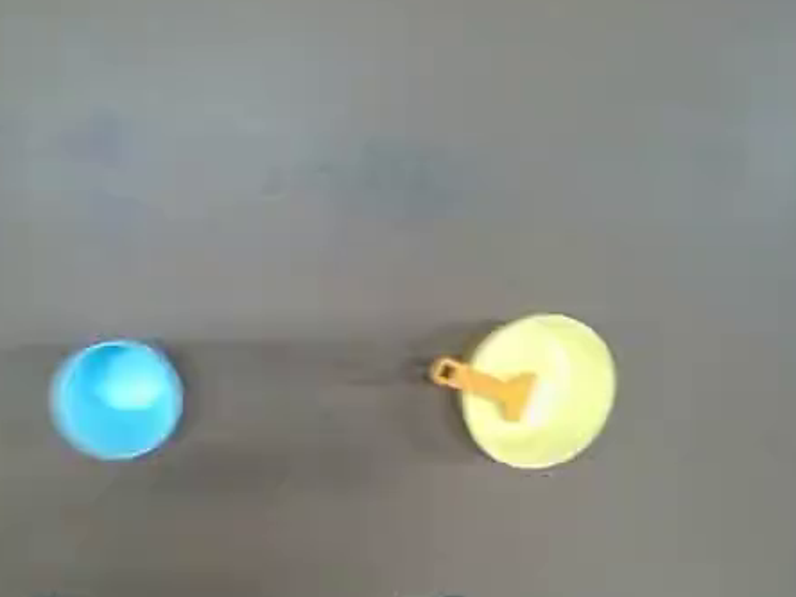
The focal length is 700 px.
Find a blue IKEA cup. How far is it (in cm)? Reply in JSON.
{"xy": [117, 391], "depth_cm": 51.0}
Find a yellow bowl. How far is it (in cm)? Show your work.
Pixel: (554, 346)
Edges: (537, 316), (537, 468)
Size in the image = 468 - 316 = 152 px
Real size: about 11.9 cm
Distance from the camera = focal length * real size / size in the image = 700 * 11.9 / 152 = 54.8 cm
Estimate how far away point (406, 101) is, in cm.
50.0
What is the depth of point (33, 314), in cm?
49.9
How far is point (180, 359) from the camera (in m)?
0.521
